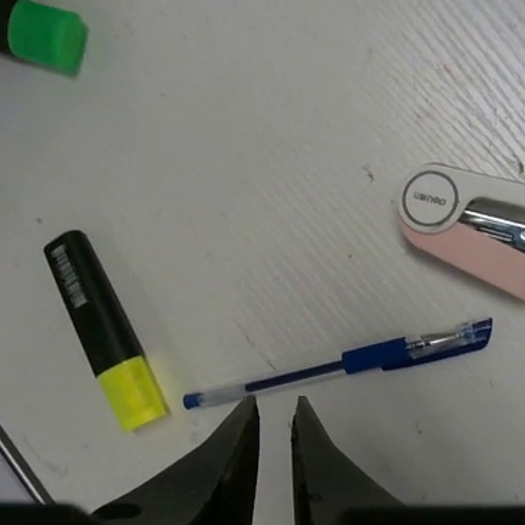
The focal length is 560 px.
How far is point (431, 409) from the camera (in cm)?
24.8
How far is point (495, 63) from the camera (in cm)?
22.4
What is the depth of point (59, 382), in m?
0.307
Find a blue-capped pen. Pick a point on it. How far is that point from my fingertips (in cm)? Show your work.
Where the fingertips would meet: at (274, 409), depth ≈ 14.9 cm
Blue-capped pen: at (408, 352), depth ≈ 24.2 cm
Ahead = object depth − fingertip depth = 24.2 − 14.9 = 9.3 cm
Right of the fingertips ≈ 5.3 cm
Down from the fingertips ≈ -1.4 cm
Straight-line distance = √(ahead² + right² + down²) = √(9.3² + 5.3² + (-1.4)²) = 10.8 cm
